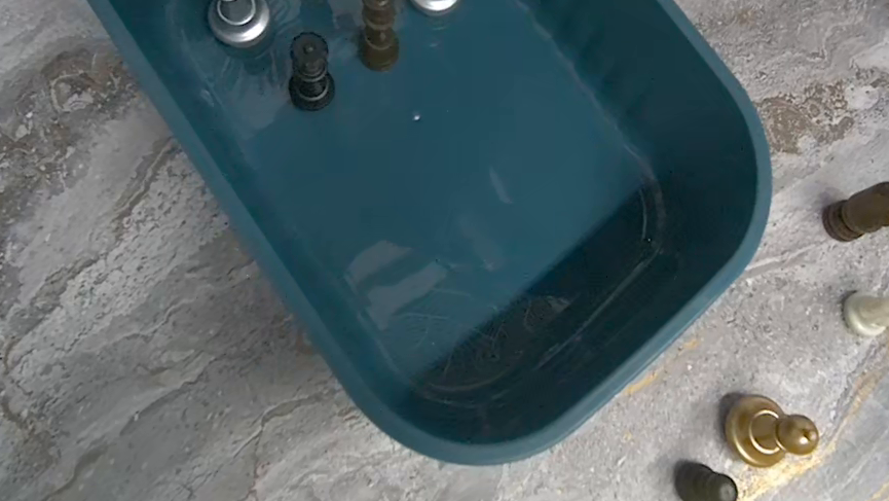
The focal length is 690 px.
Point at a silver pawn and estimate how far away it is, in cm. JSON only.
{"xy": [238, 13], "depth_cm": 27.6}
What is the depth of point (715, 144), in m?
0.252
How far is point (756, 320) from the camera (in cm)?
28.6
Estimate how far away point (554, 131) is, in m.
0.295
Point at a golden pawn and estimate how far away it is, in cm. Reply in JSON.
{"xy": [767, 433], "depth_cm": 25.8}
